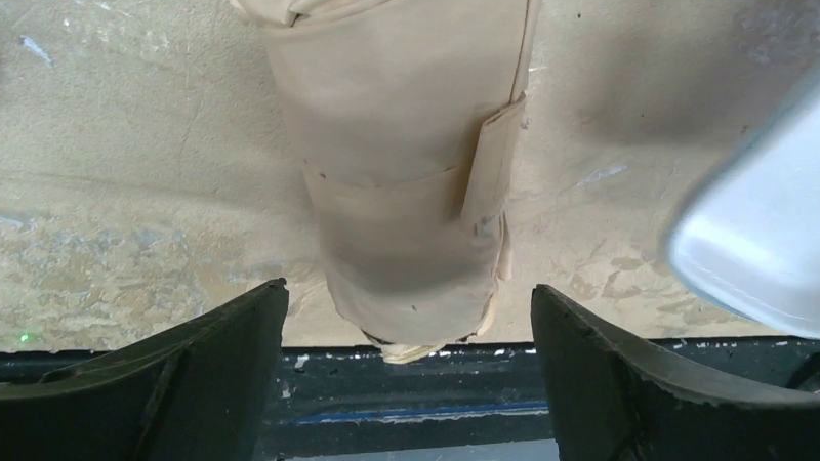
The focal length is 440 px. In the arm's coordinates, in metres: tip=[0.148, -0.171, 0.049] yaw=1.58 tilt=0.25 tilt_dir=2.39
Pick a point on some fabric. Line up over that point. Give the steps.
Fabric: at (418, 260)
Going straight down, the gripper lands at: (395, 216)
Error right in the picture ≈ 0.002 m
Error up in the picture ≈ 0.023 m (measured parallel to the ground, though from here the point appears below the landing spot)
Picture right, in the arm's axes = (cos(yaw), sin(yaw)) = (cos(1.58), sin(1.58)) = (-0.009, 1.000)
Picture up, in the arm's axes = (-sin(yaw), cos(yaw)) = (-1.000, -0.009)
Move = error right · picture right + error up · picture up = 0.002 · (-0.009, 1.000) + 0.023 · (-1.000, -0.009) = (-0.023, 0.002) m
New position = tip + move = (0.148, -0.171) + (-0.023, 0.002) = (0.125, -0.169) m
Length of the move = √((-0.023)² + 0.002²) = 0.023 m
Lined up before moving (within 0.02 m)? 0.023 ≥ 0.02, so no
